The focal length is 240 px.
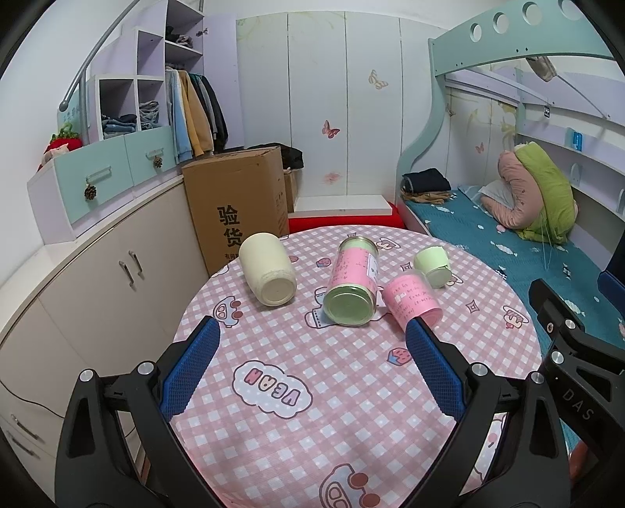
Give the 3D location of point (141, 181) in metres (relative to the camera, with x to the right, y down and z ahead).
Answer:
(-0.763, -0.312, 0.833)

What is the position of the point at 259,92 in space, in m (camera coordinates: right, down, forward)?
(-0.374, -1.104, 1.376)

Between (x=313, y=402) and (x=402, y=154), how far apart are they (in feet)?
5.633

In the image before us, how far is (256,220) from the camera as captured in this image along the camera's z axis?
1.115 metres

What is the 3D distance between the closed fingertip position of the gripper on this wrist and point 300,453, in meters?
0.159

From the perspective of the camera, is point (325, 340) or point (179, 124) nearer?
point (325, 340)

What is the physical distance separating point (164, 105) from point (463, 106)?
1.987m

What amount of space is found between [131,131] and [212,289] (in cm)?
92.3

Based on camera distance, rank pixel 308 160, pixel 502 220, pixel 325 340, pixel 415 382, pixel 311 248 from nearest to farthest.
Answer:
pixel 415 382 → pixel 325 340 → pixel 311 248 → pixel 502 220 → pixel 308 160

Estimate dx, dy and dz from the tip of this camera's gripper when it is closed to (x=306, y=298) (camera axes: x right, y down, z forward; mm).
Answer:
(-9, 37, 235)

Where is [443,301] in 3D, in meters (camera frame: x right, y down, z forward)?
(0.202, 0.077, 0.329)

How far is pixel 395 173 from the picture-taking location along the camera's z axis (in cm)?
164.8

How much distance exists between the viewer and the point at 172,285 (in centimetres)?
95.7

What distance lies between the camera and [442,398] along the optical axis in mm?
67

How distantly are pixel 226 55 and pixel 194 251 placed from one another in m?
1.348

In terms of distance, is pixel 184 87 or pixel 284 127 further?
pixel 284 127

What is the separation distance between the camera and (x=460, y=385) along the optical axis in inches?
2.38

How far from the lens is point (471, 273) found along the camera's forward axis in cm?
38.1

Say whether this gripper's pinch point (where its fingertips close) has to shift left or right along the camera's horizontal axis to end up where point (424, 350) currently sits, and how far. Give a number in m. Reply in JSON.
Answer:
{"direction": "right", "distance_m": 0.048}

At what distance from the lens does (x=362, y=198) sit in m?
1.669

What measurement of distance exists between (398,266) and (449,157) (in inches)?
63.64

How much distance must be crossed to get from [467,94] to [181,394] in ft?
6.908

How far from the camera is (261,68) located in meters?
1.280

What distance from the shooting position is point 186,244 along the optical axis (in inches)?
42.77

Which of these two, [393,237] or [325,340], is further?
[393,237]

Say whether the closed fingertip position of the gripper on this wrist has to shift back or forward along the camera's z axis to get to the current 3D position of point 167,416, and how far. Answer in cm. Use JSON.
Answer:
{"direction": "back", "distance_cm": 7.6}

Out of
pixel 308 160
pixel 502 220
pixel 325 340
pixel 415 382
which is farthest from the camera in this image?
pixel 308 160
